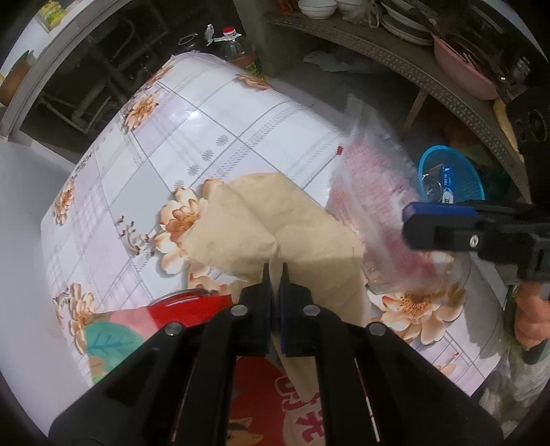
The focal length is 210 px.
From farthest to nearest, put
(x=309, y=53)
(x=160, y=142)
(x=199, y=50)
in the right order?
(x=309, y=53)
(x=199, y=50)
(x=160, y=142)

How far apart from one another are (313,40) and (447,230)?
3.739 ft

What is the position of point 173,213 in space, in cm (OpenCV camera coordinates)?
(-11.6, -0.6, 21.8)

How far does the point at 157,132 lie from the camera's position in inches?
10.21

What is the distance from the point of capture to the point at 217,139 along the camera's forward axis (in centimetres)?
23.1

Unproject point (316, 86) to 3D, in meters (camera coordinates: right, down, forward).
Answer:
(0.179, -0.592, 0.798)

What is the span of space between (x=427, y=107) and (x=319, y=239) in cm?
100.8

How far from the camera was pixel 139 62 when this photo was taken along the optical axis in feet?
2.285

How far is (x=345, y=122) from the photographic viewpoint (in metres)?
0.729

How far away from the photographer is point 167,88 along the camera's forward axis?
0.947ft

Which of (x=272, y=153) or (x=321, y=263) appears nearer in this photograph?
(x=321, y=263)

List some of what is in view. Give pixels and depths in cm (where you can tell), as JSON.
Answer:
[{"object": "red packet", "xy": [261, 395]}, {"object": "flowered tablecloth", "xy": [213, 137], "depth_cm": 23.3}, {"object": "blue basket", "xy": [464, 165]}, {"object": "brown paper", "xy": [268, 226], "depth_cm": 13.9}]

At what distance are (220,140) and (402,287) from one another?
0.247 m

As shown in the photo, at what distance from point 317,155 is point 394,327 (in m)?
0.182

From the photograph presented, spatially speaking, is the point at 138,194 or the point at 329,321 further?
the point at 138,194

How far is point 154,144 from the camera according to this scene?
253 mm

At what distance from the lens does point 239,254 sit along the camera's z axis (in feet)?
0.426

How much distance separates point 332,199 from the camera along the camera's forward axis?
0.188m
